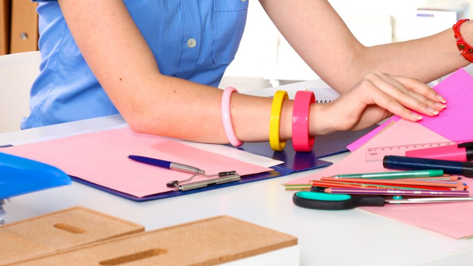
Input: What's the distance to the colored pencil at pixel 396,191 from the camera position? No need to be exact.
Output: around 126 centimeters
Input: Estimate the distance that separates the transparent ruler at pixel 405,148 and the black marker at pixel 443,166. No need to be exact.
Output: around 9 centimeters
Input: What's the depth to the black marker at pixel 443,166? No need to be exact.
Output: around 133 centimeters
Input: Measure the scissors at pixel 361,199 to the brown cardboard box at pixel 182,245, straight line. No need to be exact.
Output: around 27 centimeters
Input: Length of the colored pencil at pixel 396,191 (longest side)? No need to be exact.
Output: around 16 centimeters
